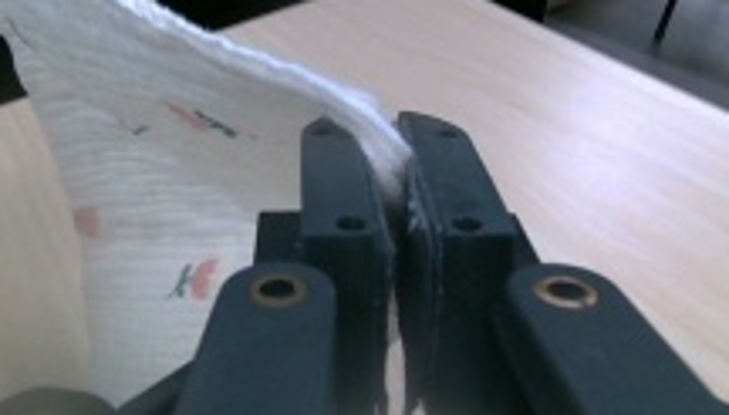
Tell me whether pixel (720, 8) is closer to the camera than pixel (332, 200). Write 1 for yes and 0 for no.
0
Range to pixel (376, 241)?
roughly 8.0 cm
Which is farther away in this picture, pixel (602, 224) or pixel (507, 136)?
pixel (507, 136)
Roughly how far is pixel (602, 224) from pixel (1, 342) in the actual scene?
roughly 35.7 cm
